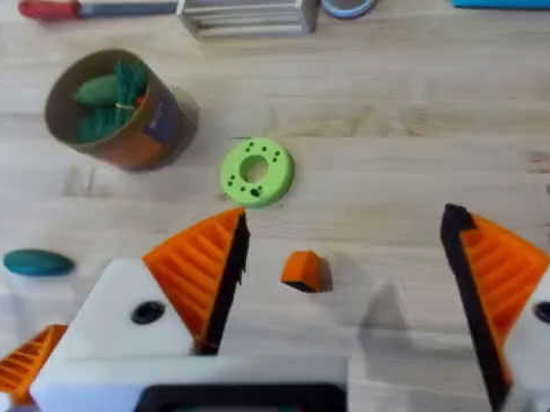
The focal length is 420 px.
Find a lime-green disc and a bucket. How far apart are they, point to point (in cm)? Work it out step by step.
Lime-green disc: pixel (256, 187), depth: about 50.3 cm
Bucket: pixel (139, 148), depth: about 51.2 cm
Gap in the image plane: about 15.2 cm
Depth gap = 51.2 - 50.3 = 0.9 cm
Total distance = sqrt(gap in the image plane^2 + depth gap^2) = sqrt(15.2^2 + 0.9^2) = 15.2 cm
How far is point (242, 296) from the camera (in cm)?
48.3
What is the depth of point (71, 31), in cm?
68.8
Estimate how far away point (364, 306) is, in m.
0.455
